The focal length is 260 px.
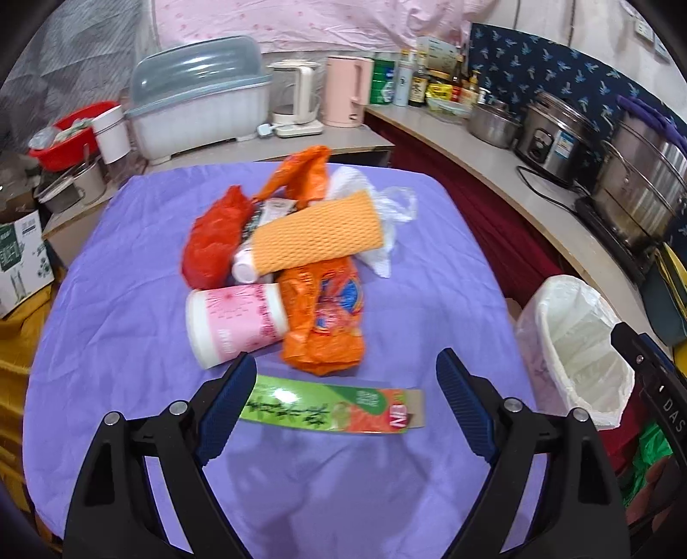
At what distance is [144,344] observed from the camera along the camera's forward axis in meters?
0.216

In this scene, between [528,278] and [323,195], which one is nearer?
[323,195]

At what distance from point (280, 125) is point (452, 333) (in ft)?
2.254

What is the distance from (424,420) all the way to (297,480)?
0.416 feet

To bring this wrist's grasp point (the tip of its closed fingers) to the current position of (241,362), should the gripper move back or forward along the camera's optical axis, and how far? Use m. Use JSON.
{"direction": "back", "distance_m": 0.034}

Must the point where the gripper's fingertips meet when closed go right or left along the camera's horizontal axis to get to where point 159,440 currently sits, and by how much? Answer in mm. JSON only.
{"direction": "left", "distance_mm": 52}

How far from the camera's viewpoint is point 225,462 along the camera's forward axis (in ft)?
0.544

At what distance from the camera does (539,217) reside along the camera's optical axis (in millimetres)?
418

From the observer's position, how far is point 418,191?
1.540ft

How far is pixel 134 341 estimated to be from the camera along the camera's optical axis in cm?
21.6

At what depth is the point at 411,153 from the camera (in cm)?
75.2

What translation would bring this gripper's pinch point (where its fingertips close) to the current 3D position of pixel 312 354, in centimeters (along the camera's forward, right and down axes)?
(8.9, -2.7, 2.9)

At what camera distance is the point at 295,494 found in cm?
15.9

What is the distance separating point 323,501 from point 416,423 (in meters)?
0.107

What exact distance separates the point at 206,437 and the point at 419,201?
46.3cm

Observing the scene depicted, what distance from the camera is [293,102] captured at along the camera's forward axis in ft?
2.128

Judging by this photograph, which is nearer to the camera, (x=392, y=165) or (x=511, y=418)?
(x=511, y=418)

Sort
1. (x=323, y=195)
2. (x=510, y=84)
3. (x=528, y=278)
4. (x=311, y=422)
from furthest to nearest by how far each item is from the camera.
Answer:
(x=510, y=84) > (x=528, y=278) > (x=323, y=195) > (x=311, y=422)

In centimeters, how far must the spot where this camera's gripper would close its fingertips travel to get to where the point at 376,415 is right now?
9.7

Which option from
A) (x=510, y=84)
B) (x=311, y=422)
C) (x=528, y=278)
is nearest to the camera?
(x=311, y=422)

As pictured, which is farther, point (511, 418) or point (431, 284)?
point (431, 284)

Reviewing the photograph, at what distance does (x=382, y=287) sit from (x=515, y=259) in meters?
0.452

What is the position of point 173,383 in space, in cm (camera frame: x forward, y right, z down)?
(19.9, -16.3, 9.9)

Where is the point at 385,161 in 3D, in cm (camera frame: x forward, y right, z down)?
(71.8, 12.0, -34.5)

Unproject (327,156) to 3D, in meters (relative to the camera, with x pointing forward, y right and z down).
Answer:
(0.299, -0.021, -0.150)

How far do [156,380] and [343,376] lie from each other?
7.34 inches

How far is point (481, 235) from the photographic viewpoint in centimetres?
63.8
